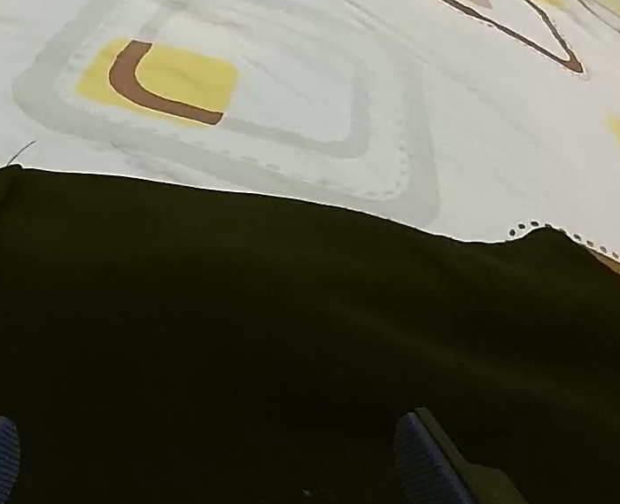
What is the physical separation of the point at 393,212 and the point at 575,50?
1.834 feet

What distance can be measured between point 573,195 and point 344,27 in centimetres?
21.6

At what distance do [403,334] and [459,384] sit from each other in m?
0.03

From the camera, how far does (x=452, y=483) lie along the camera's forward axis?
9.0cm

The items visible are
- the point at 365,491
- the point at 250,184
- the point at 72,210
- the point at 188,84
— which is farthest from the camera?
the point at 188,84

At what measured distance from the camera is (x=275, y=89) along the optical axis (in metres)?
0.32

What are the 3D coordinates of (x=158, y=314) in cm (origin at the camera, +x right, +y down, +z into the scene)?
(-4.6, 1.9, 16.3)

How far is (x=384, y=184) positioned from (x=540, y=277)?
0.316ft

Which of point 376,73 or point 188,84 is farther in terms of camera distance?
point 376,73

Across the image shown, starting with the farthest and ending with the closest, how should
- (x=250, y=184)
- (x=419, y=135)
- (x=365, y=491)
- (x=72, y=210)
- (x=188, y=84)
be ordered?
(x=419, y=135)
(x=188, y=84)
(x=250, y=184)
(x=72, y=210)
(x=365, y=491)

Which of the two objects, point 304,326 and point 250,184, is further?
point 250,184

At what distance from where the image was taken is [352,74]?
358 millimetres

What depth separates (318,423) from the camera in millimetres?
165

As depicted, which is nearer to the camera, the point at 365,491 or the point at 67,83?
the point at 365,491

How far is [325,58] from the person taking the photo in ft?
1.19

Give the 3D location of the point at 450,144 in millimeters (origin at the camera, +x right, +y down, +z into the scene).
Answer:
(93, -69, 344)

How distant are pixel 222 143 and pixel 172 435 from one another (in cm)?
16.2

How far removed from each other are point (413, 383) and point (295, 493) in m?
0.06

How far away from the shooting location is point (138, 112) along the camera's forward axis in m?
0.26

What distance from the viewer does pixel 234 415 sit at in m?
0.16

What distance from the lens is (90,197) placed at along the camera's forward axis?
0.18 meters

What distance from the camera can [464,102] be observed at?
393mm

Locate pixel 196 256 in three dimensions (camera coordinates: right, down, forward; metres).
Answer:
(-0.038, 0.001, 0.178)
